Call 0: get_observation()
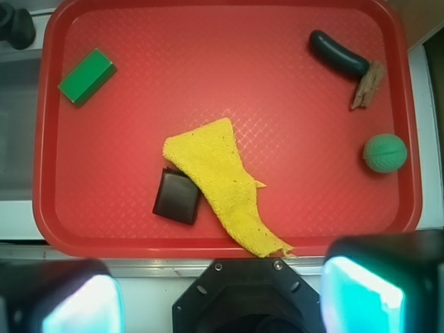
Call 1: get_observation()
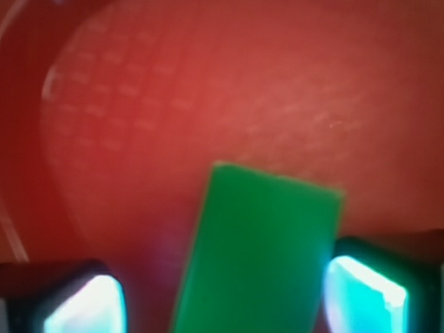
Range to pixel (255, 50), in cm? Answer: About 8.0 cm.
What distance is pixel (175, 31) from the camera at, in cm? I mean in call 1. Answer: Somewhere near 8.1 cm.
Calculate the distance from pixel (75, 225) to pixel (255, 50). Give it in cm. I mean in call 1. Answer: ~7.3 cm
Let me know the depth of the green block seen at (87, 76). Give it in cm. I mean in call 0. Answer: The depth is 30.1 cm.
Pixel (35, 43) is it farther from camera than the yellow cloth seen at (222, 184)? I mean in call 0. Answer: yes
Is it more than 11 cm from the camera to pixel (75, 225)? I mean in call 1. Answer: no
